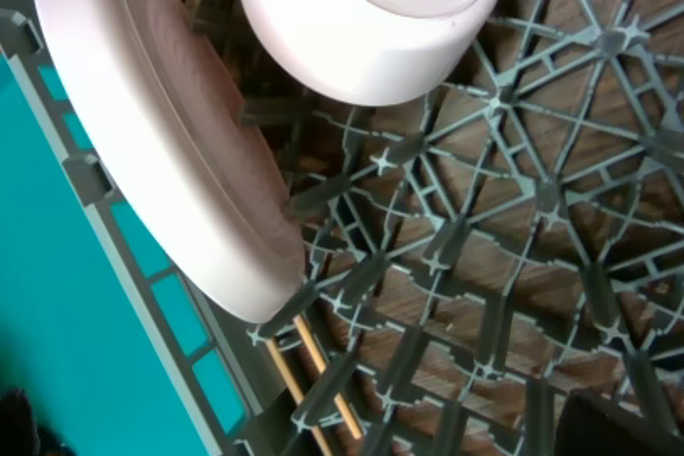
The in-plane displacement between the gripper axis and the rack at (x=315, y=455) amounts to 1.4cm to the right and 23.9cm down.
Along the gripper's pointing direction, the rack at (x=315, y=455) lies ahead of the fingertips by 20.6cm.
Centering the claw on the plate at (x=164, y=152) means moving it 4.0cm to the left and 2.0cm up.
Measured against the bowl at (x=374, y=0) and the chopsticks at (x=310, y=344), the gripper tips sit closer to the bowl.
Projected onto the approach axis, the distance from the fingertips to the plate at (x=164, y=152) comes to 8.7cm.
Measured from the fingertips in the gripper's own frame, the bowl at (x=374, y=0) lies 3.0cm to the right, 6.0cm up and 14.7cm forward.
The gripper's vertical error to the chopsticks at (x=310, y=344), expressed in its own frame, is 14.9cm down.
